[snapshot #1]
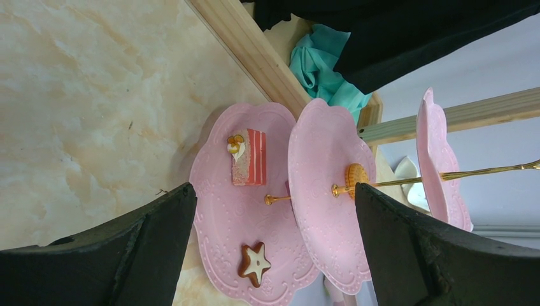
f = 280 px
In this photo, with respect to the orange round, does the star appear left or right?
left
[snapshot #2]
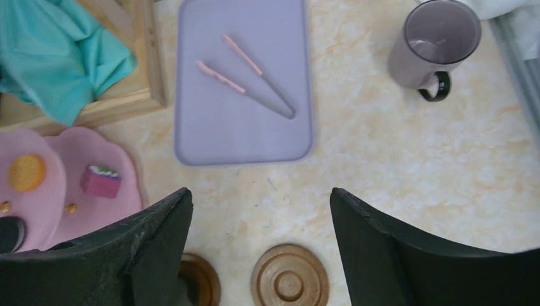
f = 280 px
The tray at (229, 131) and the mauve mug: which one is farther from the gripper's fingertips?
the mauve mug
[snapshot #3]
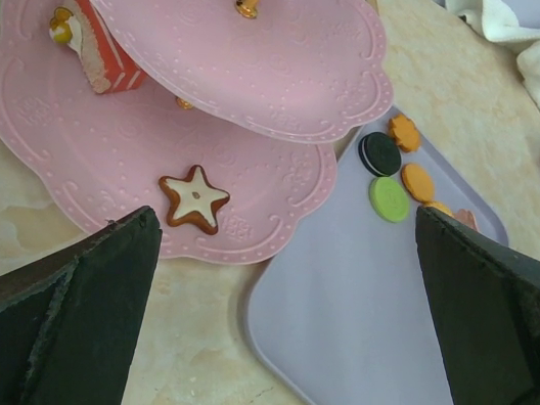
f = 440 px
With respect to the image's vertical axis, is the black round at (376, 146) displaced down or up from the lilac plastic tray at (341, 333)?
up
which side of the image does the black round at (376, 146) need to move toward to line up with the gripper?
left
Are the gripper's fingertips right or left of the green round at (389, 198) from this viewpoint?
left
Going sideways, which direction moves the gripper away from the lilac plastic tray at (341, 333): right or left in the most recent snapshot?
left
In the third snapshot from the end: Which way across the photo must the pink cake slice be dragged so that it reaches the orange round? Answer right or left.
right
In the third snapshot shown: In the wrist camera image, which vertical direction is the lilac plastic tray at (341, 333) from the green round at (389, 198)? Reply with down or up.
down
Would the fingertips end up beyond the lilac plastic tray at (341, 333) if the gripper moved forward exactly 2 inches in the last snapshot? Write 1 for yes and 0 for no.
1
